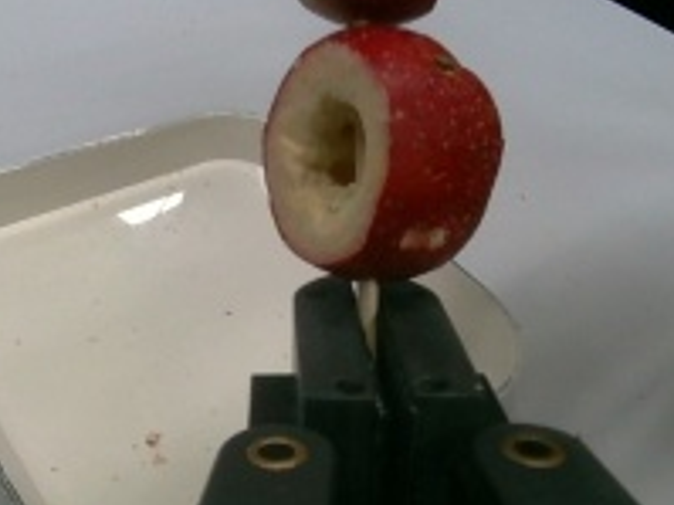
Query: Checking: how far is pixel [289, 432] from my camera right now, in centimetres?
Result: approx. 7.4cm
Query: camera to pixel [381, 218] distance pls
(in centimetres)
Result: approx. 8.1cm
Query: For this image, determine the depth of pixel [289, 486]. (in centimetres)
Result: approx. 6.5cm
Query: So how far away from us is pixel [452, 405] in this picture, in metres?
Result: approx. 0.076m
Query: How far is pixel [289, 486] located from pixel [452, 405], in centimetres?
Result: approx. 2.0cm
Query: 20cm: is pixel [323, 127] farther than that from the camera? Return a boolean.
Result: false
